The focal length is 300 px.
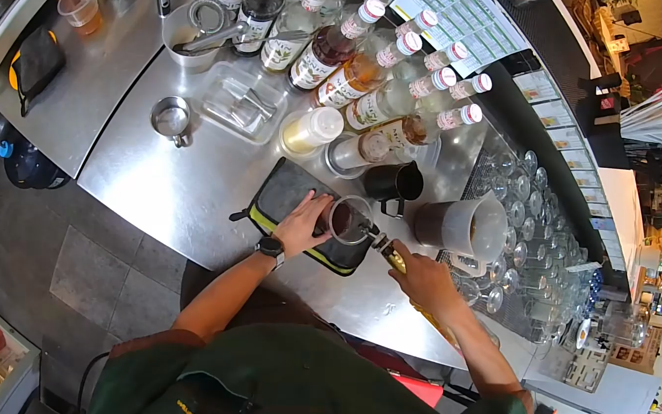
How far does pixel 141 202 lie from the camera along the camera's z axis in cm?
50.5

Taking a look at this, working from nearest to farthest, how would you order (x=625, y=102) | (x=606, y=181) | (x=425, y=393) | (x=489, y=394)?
(x=489, y=394) < (x=625, y=102) < (x=425, y=393) < (x=606, y=181)

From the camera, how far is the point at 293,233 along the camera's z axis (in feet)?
1.898

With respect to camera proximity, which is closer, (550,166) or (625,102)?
(625,102)

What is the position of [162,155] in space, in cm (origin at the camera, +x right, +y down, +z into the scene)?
(-33.5, -10.2, 52.6)

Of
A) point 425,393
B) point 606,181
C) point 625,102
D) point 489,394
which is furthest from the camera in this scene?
point 606,181

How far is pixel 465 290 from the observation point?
775 millimetres

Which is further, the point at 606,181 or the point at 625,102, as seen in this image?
the point at 606,181

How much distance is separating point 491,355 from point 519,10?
2.065ft

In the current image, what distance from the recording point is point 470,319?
15.67 inches

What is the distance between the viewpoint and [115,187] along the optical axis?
48.4cm

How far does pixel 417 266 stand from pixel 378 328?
1.099 ft

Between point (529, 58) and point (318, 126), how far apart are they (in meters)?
0.443

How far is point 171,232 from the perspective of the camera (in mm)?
527

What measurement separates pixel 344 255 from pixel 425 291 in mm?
269

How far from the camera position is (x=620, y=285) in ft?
3.009

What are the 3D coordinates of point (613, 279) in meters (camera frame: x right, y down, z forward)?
(1.359, 0.359, 0.945)

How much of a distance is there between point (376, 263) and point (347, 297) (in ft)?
0.346

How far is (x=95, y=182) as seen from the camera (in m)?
0.463

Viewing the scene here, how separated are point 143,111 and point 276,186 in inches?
12.78

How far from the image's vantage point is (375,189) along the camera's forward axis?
0.697m

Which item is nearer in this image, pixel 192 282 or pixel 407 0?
pixel 407 0

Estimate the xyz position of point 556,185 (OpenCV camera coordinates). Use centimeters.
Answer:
(105.3, -9.9, 112.7)
